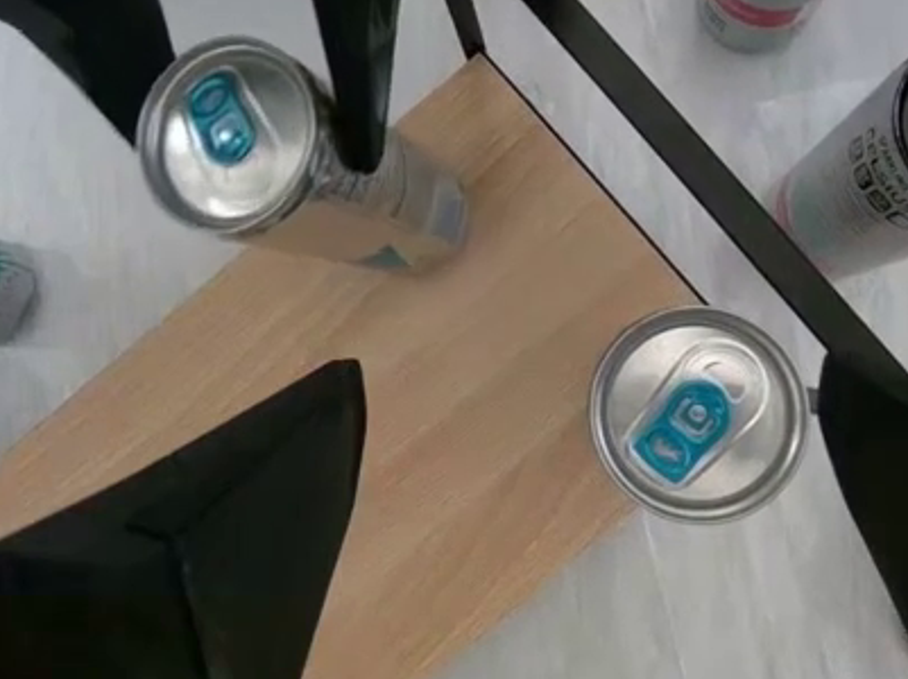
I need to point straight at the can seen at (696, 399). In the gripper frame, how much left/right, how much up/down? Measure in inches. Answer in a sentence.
Go 1.2 inches to the right and 1.2 inches down.
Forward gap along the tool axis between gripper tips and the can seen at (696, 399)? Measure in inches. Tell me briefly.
Still 2.1 inches.
